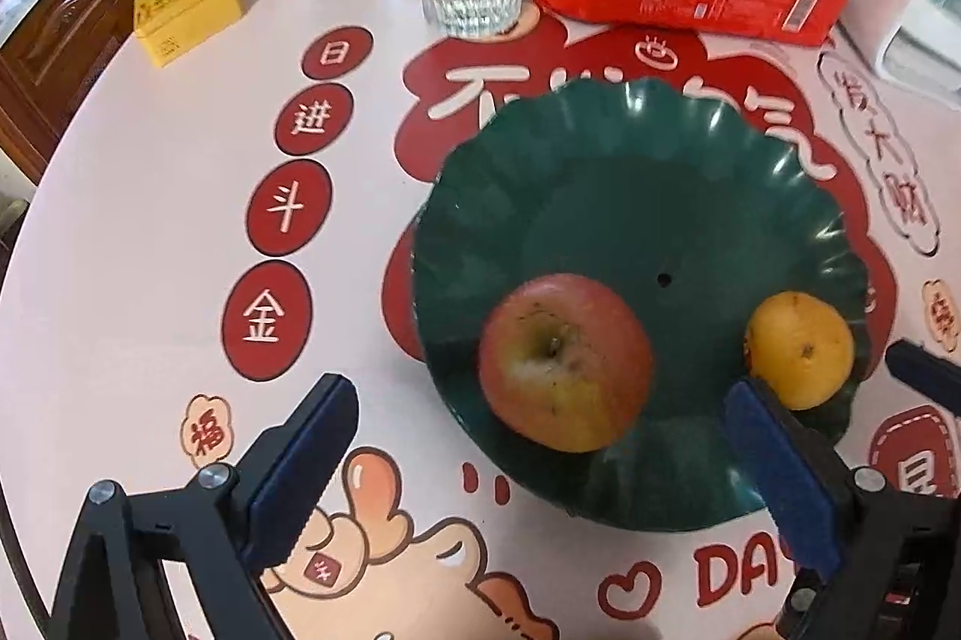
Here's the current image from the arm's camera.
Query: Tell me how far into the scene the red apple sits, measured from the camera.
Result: 14.8 cm
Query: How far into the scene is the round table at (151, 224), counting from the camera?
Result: 21.9 cm
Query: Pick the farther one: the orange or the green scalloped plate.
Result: the green scalloped plate
